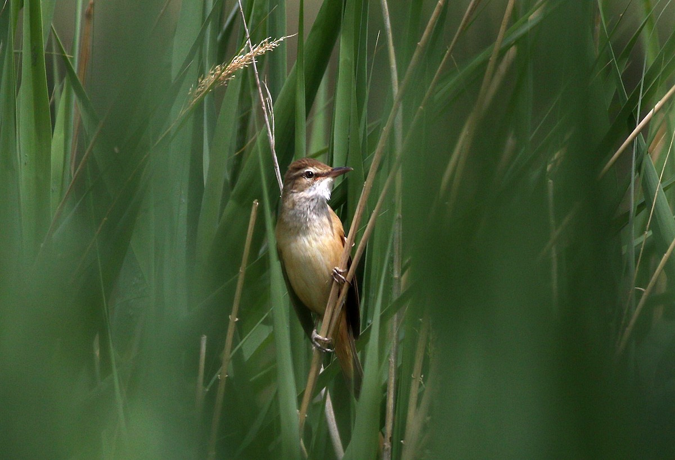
the bird length	7 in
the bird distance from lens	27 in
